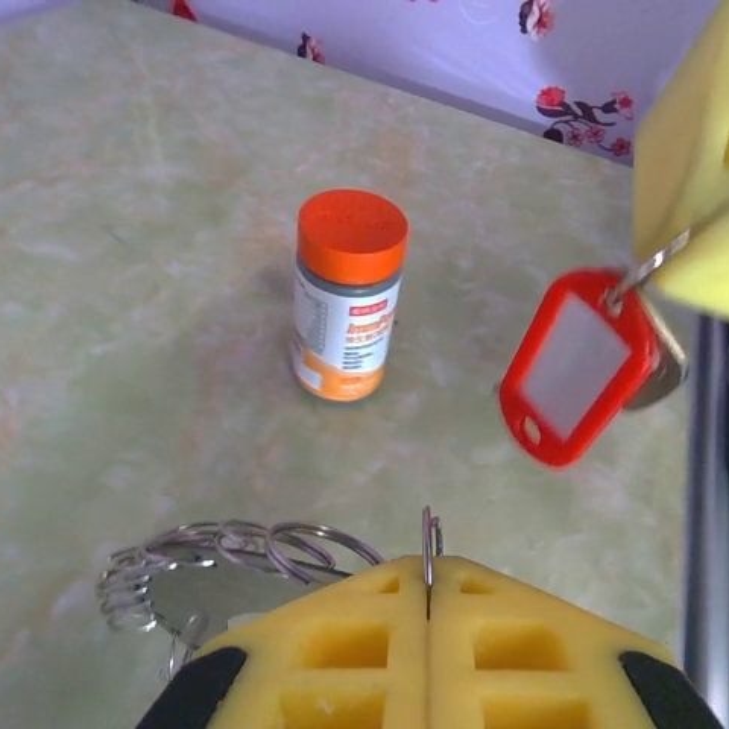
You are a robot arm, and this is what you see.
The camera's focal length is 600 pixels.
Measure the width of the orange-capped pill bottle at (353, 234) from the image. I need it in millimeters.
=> 49
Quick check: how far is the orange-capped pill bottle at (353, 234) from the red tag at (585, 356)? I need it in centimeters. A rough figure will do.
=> 20
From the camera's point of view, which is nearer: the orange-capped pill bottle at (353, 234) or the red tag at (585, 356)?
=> red tag
